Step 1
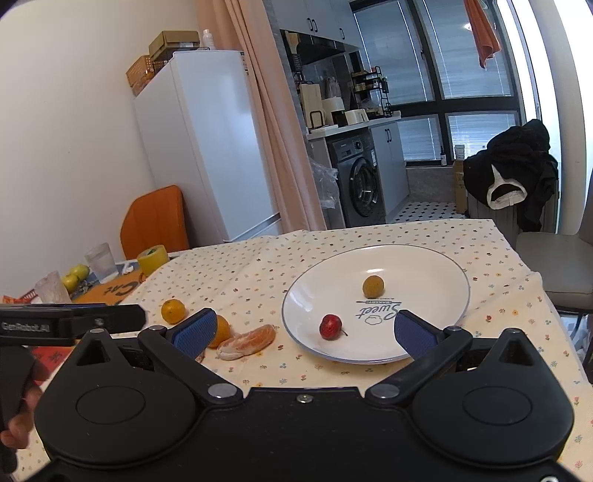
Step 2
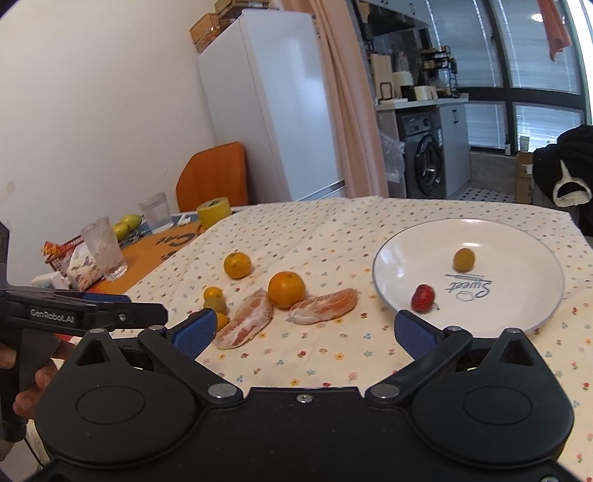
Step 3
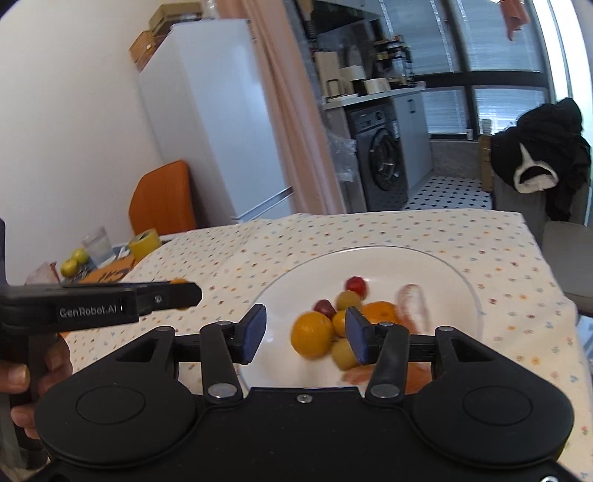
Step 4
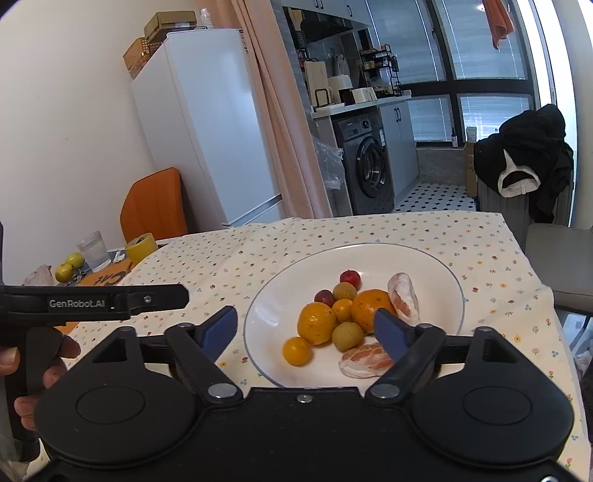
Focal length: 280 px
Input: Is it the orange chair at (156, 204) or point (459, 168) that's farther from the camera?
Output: point (459, 168)
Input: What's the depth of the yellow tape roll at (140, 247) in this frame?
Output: 56.9 centimetres
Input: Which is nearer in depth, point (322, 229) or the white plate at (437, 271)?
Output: the white plate at (437, 271)
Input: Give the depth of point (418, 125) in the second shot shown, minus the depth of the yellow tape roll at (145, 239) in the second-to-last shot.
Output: 103.0 centimetres
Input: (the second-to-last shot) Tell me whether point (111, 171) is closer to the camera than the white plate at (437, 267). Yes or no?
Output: no
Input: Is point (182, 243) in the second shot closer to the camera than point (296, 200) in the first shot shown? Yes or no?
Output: yes
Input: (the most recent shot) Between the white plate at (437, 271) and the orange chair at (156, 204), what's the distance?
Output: 124.4 centimetres
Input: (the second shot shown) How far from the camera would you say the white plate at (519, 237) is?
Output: 25.6 centimetres
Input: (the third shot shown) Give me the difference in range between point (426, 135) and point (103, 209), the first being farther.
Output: 115.1 centimetres
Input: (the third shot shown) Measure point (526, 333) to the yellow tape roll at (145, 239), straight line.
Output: 68.4 centimetres
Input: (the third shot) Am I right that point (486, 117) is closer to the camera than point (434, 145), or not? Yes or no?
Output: yes
